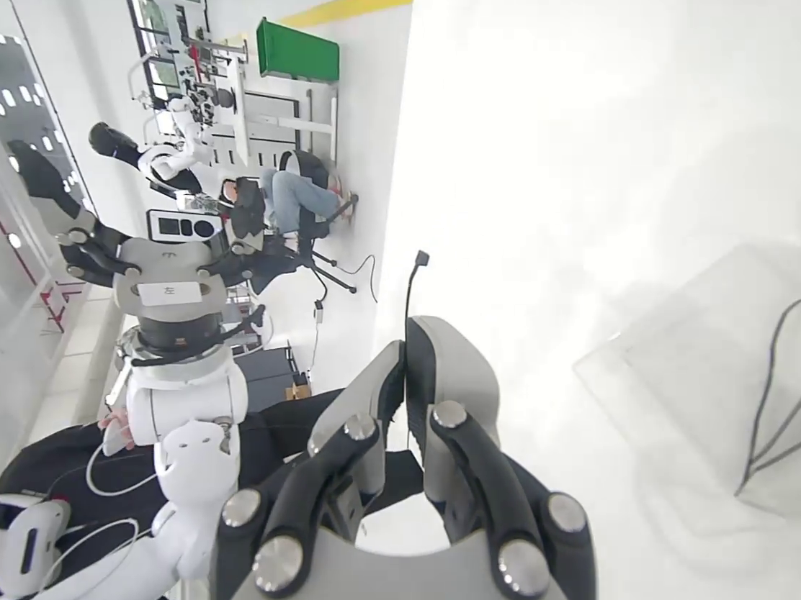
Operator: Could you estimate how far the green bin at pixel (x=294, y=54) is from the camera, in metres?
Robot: around 1.915 m
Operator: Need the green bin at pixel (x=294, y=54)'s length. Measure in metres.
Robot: around 0.475 m
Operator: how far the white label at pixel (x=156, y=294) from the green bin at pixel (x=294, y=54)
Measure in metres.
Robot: around 2.392 m
